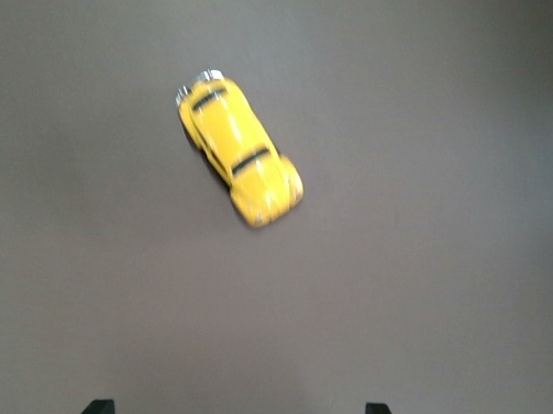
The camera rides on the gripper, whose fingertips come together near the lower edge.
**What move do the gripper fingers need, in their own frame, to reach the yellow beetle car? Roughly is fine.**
left 2 cm, up 14 cm, forward 13 cm

